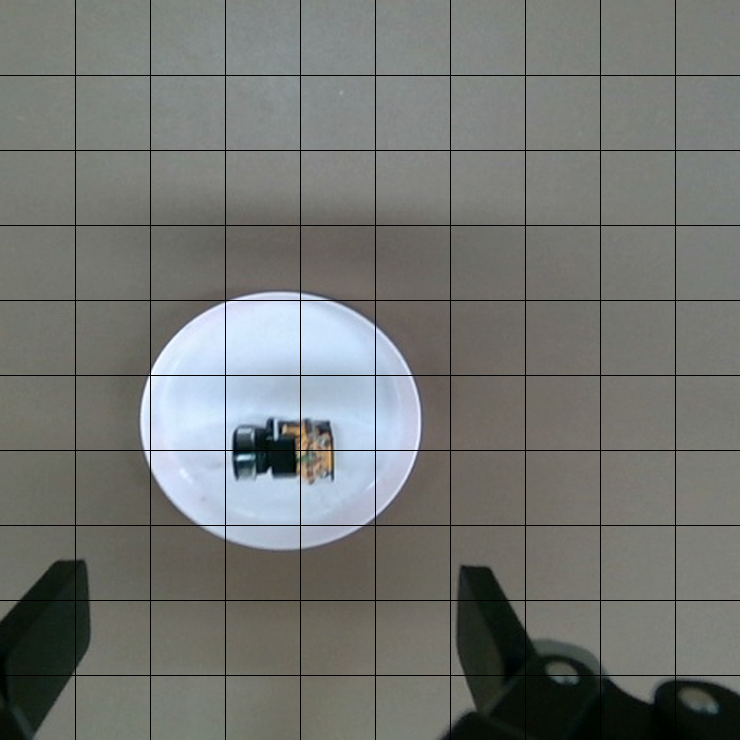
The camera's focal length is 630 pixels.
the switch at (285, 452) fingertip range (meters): 0.249
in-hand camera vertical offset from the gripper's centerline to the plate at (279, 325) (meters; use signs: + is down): -0.048
